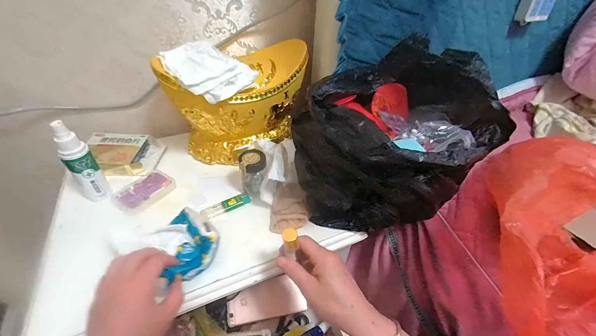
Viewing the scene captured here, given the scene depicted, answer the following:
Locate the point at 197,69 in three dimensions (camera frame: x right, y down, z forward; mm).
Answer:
(-164, -160, 445)

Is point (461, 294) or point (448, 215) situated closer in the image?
point (461, 294)

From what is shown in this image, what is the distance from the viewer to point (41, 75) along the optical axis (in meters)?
0.480

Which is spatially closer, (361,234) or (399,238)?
(361,234)

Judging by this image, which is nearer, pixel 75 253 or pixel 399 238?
pixel 75 253

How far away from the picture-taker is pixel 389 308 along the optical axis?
50.4cm

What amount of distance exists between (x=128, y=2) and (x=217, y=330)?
57.3 centimetres

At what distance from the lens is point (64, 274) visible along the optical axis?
0.358 meters

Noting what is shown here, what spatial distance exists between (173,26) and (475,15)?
1.852 feet

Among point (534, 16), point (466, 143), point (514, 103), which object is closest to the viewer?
point (466, 143)

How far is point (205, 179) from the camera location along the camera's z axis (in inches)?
20.54

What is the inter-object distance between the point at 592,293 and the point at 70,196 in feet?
2.558

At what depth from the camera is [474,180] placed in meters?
0.472

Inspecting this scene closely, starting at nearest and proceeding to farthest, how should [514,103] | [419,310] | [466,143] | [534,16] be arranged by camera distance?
1. [466,143]
2. [419,310]
3. [534,16]
4. [514,103]

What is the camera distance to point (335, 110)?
342mm

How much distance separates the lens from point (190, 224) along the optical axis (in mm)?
386

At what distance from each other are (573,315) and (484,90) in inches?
12.40

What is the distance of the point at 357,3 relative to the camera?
1.522 ft

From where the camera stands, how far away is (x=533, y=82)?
669 mm

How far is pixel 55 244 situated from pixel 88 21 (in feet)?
1.189

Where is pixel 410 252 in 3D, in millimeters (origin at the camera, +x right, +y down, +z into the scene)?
(195, 146, 471)

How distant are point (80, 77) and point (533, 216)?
75.3 centimetres

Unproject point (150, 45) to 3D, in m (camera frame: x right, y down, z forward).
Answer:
(-0.276, -0.230, 0.509)
